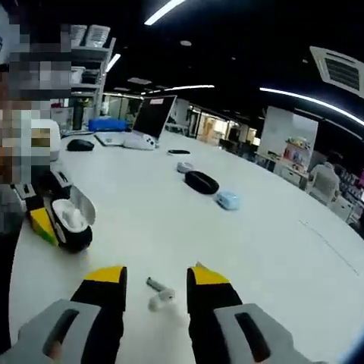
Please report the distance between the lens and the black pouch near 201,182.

35.7 centimeters

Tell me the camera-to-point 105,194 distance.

25.2 centimeters

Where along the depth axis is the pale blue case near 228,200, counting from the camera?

30.5 centimeters

